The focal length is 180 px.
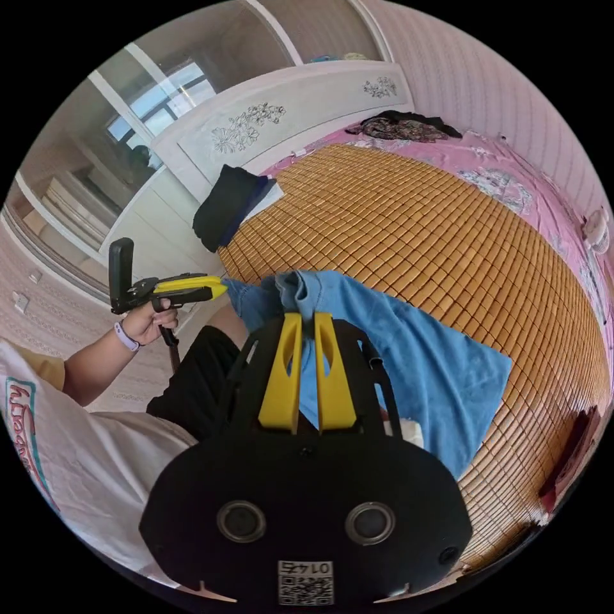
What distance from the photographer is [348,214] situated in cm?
49.0

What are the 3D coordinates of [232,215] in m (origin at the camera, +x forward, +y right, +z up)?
(0.599, -0.297, 0.379)

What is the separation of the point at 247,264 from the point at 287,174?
61.6 cm

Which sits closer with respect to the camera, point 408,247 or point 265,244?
point 408,247

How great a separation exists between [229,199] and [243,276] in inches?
14.03

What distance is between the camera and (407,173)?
1.611ft

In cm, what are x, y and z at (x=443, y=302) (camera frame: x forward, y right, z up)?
(31.2, 28.1, 2.4)

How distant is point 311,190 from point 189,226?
71.8 centimetres

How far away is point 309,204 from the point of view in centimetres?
57.3

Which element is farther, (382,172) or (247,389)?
(382,172)

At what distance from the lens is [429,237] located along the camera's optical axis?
14.76 inches

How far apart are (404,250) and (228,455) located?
1.545 feet

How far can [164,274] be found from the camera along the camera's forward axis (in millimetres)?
883

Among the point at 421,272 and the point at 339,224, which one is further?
the point at 339,224

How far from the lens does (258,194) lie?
608mm

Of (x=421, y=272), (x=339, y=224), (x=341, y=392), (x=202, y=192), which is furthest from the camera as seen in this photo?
(x=202, y=192)

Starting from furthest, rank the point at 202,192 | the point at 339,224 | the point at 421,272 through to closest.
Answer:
the point at 202,192
the point at 339,224
the point at 421,272

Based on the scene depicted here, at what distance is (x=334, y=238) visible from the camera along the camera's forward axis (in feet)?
1.528

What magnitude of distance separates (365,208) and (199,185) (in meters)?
0.835

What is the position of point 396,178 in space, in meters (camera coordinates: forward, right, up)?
(0.499, 0.319, 0.496)

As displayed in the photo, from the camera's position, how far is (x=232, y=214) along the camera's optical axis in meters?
0.598

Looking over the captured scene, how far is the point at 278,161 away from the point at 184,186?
1.765ft

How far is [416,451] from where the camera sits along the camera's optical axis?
0.137 feet
